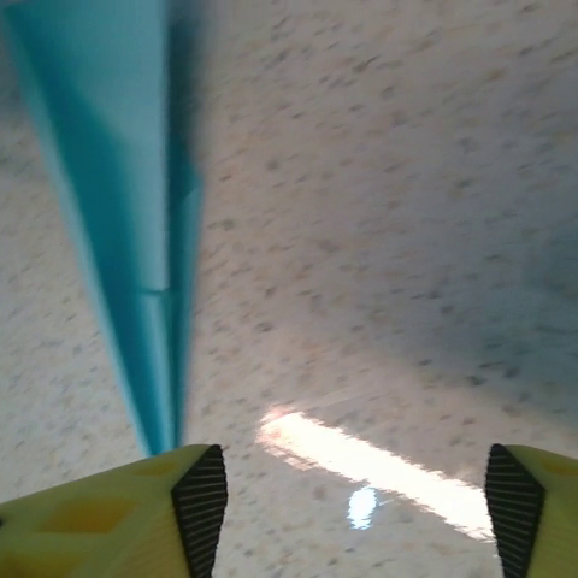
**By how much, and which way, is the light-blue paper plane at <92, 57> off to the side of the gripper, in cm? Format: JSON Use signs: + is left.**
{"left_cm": 9.1}

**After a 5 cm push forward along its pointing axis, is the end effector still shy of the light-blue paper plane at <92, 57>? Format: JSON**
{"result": true}

